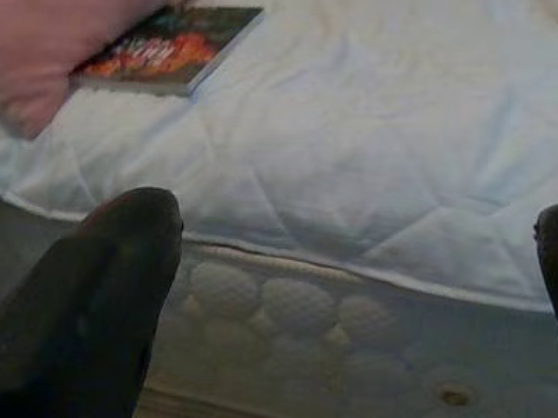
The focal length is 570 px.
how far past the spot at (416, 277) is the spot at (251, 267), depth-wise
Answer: about 64 mm
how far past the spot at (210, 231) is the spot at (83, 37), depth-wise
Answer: about 95 mm
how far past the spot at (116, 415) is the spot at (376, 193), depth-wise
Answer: about 354 mm
